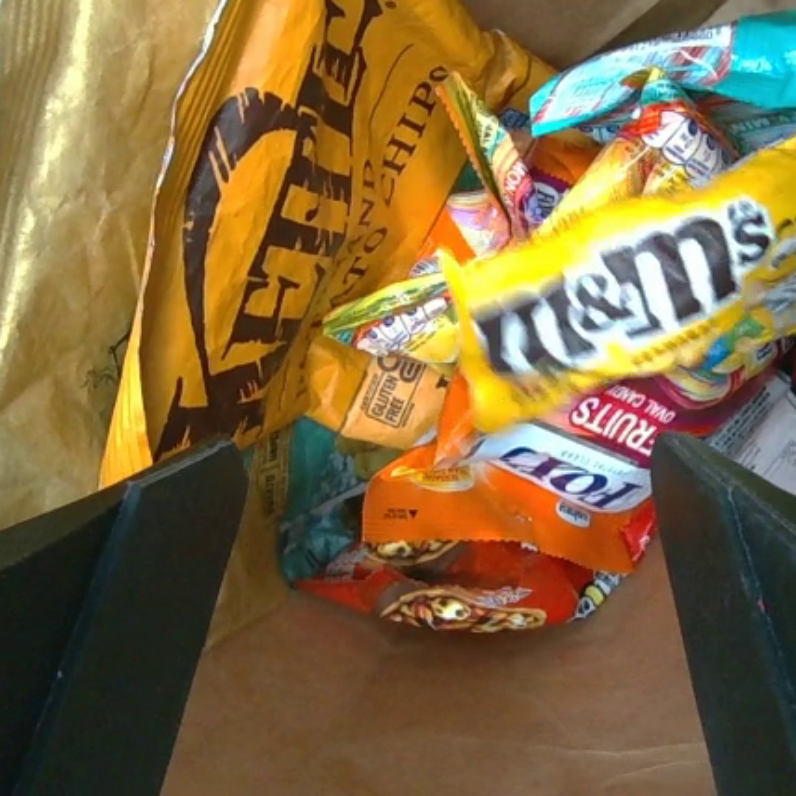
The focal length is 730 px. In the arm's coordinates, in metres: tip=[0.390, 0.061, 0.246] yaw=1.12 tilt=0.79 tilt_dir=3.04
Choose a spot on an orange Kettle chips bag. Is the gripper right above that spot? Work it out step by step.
Orange Kettle chips bag: pixel (315, 162)
Spot straight below the gripper: (517, 400)
Gap right in the image ~ -0.057 m
Gap up in the image ~ 0.066 m
Image right, in the arm's axes = (cos(yaw), sin(yaw)) = (cos(1.12), sin(1.12)) = (0.436, 0.900)
Image up, in the arm's axes = (-sin(yaw), cos(yaw)) = (-0.900, 0.436)
Move = gap right * image right + gap up * image up = -0.057 * (0.436, 0.900) + 0.066 * (-0.900, 0.436) = (-0.084, -0.023) m
Target = tip + move = (0.390, 0.061) + (-0.084, -0.023) = (0.306, 0.038) m
Distance to move = sqrt((-0.084)**2 + (-0.023)**2) = 0.087 m
Lined up (within 0.02 m)? 0.087 >= 0.02, so no
